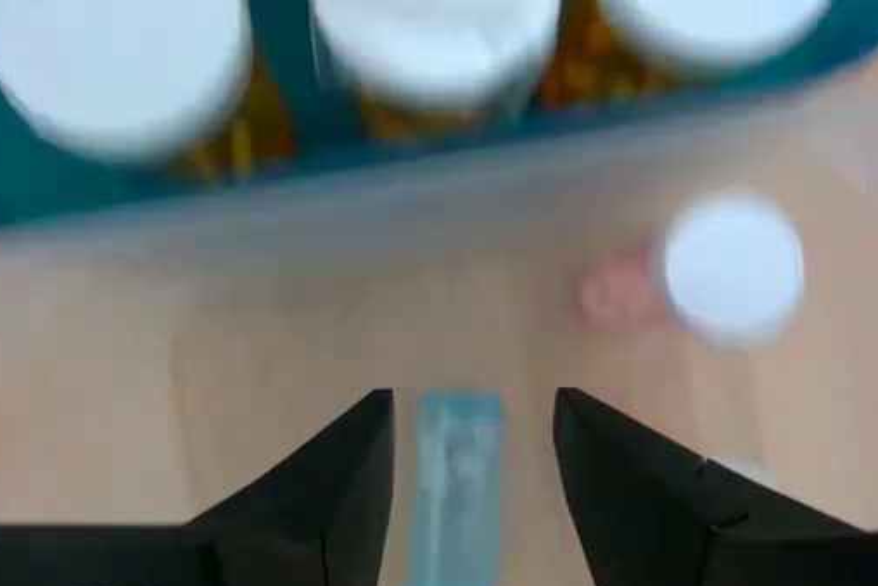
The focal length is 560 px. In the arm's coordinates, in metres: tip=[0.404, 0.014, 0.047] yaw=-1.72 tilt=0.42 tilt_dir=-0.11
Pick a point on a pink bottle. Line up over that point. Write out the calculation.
Pink bottle: pixel (730, 268)
Going straight down, the gripper lands at: (458, 386)
Gap right in the image ≈ 0.047 m
Gap up in the image ≈ 0.026 m
Image right, in the arm's axes = (cos(yaw), sin(yaw)) = (cos(-1.72), sin(-1.72)) = (-0.149, -0.989)
Image up, in the arm's axes = (-sin(yaw), cos(yaw)) = (0.989, -0.149)
Move = gap right × image right + gap up × image up = 0.047 × (-0.149, -0.989) + 0.026 × (0.989, -0.149) = (0.019, -0.050) m
Target = tip + move = (0.404, 0.014) + (0.019, -0.050) = (0.423, -0.036) m
Distance to move = √(0.019² + (-0.050)²) = 0.053 m
Lined up to begin with (within 0.02 m)? 0.053 ≥ 0.02, so no
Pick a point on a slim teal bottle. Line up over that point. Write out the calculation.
Slim teal bottle: pixel (458, 484)
Going straight down, the gripper lands at: (458, 386)
Gap right in the image ≈ -0.001 m
Gap up in the image ≈ -0.028 m
Image right, in the arm's axes = (cos(yaw), sin(yaw)) = (cos(-1.72), sin(-1.72)) = (-0.149, -0.989)
Image up, in the arm's axes = (-sin(yaw), cos(yaw)) = (0.989, -0.149)
Move = gap right × image right + gap up × image up = -0.001 × (-0.149, -0.989) + (-0.028) × (0.989, -0.149) = (-0.028, 0.005) m
Target = tip + move = (0.404, 0.014) + (-0.028, 0.005) = (0.376, 0.019) m
Distance to move = √((-0.028)² + 0.005²) = 0.028 m
Lined up to begin with (within 0.02 m)? 0.028 ≥ 0.02, so no
